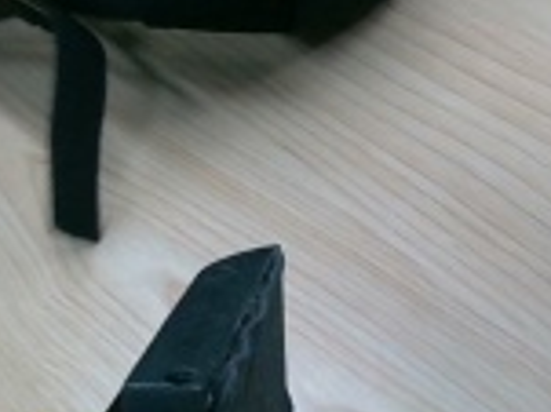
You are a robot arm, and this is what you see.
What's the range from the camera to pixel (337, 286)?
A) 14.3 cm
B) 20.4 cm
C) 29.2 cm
B
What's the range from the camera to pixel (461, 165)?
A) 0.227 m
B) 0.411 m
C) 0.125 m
A
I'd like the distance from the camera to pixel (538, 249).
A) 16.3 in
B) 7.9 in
B
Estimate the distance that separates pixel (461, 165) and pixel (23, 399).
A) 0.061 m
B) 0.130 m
B
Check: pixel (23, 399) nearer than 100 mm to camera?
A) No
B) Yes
A
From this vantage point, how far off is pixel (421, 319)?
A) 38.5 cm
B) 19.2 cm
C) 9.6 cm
B
